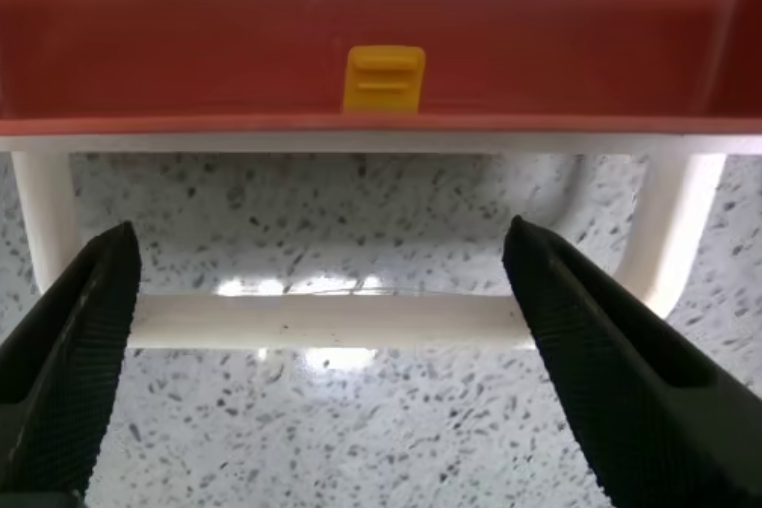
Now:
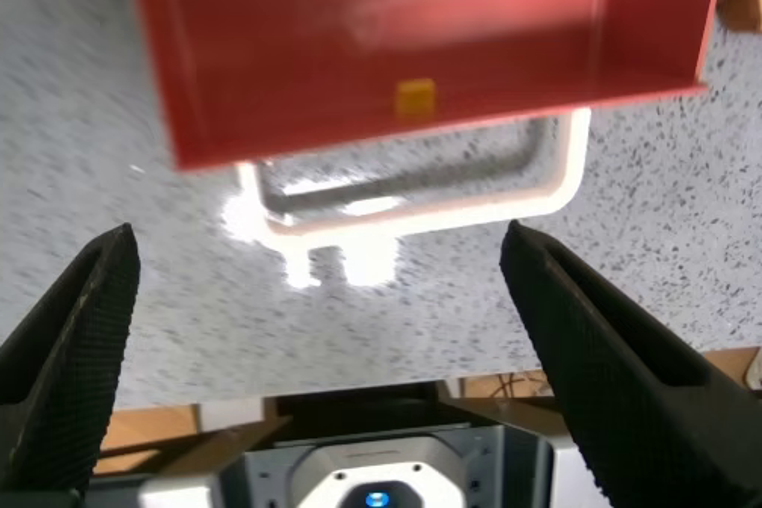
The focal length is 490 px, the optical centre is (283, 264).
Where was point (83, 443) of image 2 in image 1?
on the gripper
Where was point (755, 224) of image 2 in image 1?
out of view
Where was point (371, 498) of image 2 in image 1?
out of view
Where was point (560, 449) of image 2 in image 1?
out of view
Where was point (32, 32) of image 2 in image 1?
out of view
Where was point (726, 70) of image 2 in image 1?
out of view
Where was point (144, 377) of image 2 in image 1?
out of view
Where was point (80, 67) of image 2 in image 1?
out of view
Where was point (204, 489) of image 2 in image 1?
out of view
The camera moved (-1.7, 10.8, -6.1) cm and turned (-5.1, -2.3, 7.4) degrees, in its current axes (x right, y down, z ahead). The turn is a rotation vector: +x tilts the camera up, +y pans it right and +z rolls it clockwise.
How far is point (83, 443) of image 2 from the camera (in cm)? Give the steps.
Same point in image 1: it moves with the camera, so can't triangulate
Estimated depth: about 8.4 cm
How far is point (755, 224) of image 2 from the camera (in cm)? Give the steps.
Same point in image 1: out of view, so can't triangulate
Estimated depth: about 26.4 cm
